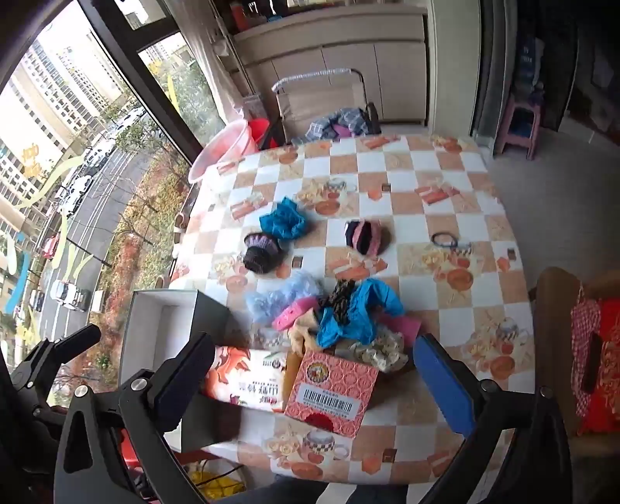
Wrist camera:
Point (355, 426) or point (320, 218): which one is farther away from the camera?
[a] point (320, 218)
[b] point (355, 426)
a
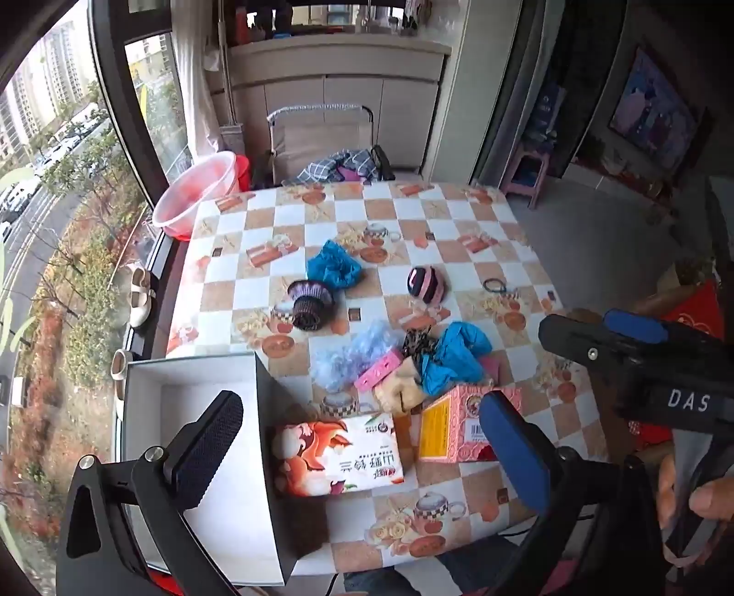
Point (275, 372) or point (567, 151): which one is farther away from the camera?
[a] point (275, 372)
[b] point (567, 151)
b
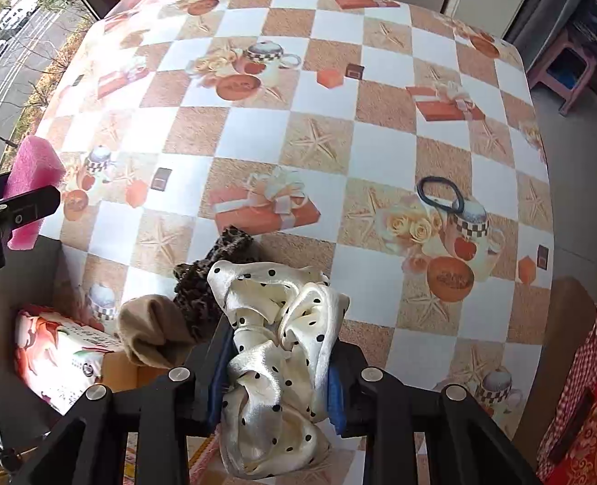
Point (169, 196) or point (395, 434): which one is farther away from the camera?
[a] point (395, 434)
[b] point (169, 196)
b
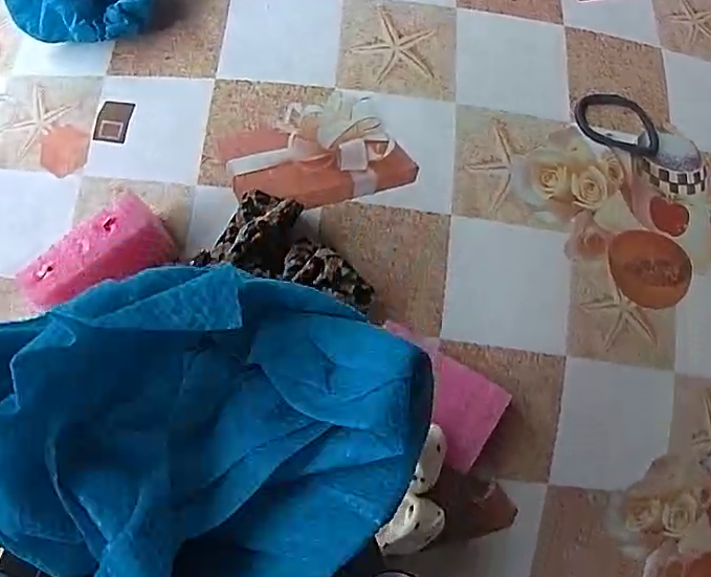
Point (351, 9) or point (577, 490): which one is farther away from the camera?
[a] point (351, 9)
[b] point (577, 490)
a
